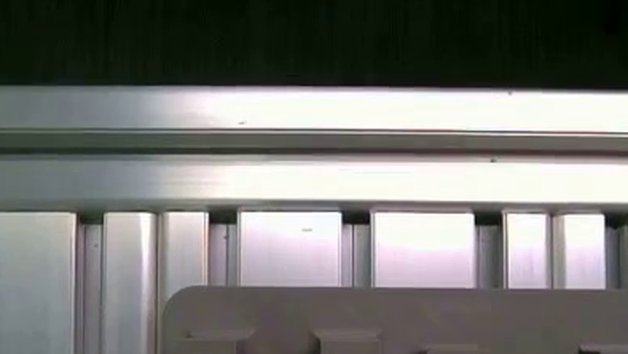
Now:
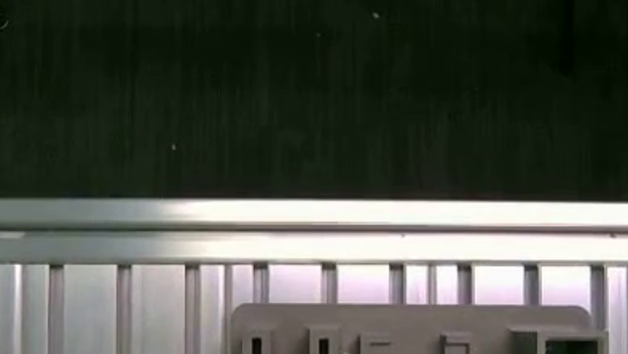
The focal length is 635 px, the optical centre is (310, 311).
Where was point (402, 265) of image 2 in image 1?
[499, 214]
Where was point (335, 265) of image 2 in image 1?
[369, 213]
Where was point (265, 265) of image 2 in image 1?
[232, 213]
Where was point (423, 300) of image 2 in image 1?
[540, 280]
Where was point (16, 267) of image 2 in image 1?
out of view
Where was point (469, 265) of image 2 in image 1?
[627, 214]
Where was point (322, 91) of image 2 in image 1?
[329, 55]
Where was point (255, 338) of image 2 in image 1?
out of view
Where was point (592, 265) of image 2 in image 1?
out of view
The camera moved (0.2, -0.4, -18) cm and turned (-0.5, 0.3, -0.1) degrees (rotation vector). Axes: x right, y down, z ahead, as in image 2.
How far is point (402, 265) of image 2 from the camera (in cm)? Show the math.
Match in image 1: (499, 214)
Lens distortion: small
With the camera's turn undone = (499, 214) rotated by (0.5, -0.3, 0.1) degrees = (496, 209)
Disparity in x = 496 - 402 = 94 px
Pixels from centre = 496 - 310 = 186 px
Depth = (focal length * move right - pixels from centre * move ahead) / disparity = (635 * 0.2 - 186 * (-18)) / 94 = (127 - (-3348)) / 94 = 3475 / 94 = 37.0 cm
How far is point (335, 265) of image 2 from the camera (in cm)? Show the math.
Match in image 1: (369, 213)
Lens distortion: small
With the camera's turn undone = (369, 213) rotated by (0.5, -0.3, 0.1) degrees = (366, 207)
Disparity in y = 207 - 265 = -58 px
Pixels from centre = 207 - 311 = -104 px
Depth = (focal length * move down - pixels from centre * move ahead) / disparity = (635 * (-0.4) - (-104) * (-18)) / (-58) = (-254 - 1872) / (-58) = -2126 / (-58) = 36.7 cm
